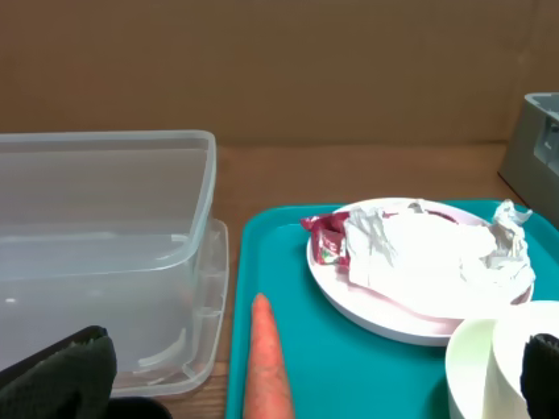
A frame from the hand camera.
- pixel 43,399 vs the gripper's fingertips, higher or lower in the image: lower
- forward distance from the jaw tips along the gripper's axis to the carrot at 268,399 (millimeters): 91
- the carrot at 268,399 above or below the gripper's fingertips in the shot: below
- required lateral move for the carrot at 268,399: left
